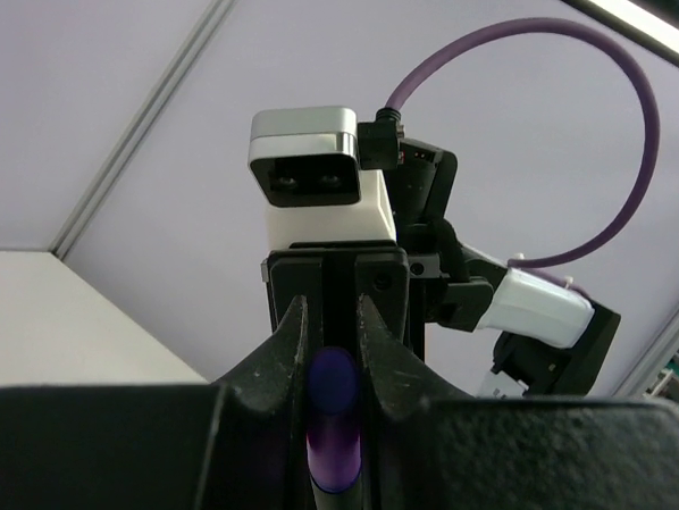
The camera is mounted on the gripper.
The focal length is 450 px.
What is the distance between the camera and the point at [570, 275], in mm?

755 mm or so.

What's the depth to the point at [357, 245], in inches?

Depth: 7.7 in.

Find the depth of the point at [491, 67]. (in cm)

76.9 cm.

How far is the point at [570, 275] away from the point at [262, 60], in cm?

My estimate is 68.8 cm.

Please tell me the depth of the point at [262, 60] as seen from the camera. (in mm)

That's 855 mm.

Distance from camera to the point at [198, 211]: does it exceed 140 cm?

nope

